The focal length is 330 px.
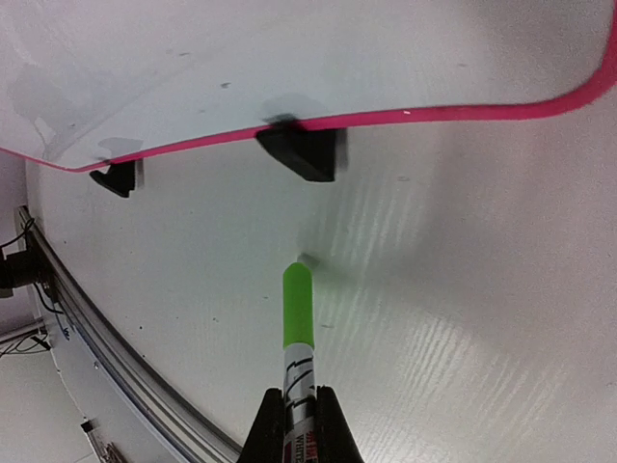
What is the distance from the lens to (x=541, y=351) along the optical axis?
9.6 cm

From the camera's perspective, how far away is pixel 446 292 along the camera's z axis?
115mm

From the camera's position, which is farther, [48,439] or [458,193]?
[48,439]

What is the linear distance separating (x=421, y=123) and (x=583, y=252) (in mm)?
73

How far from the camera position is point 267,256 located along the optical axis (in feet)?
0.534

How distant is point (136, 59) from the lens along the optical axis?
7.1 centimetres

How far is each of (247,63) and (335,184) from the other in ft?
0.230

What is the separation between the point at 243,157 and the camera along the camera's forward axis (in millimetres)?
159

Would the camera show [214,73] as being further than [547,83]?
Yes

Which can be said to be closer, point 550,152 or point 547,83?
point 547,83

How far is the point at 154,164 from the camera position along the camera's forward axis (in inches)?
8.12

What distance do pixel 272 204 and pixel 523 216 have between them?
107mm

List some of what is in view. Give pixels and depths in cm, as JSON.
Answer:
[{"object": "marker", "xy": [299, 318], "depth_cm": 11.6}]

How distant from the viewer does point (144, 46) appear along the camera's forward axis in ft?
0.215

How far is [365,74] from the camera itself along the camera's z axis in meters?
0.070

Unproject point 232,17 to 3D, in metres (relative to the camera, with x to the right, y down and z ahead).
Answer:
(-0.013, -0.042, 0.055)

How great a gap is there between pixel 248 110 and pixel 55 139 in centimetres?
13.9

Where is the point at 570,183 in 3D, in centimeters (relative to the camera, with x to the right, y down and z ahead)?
(8.7, -1.6, 8.3)
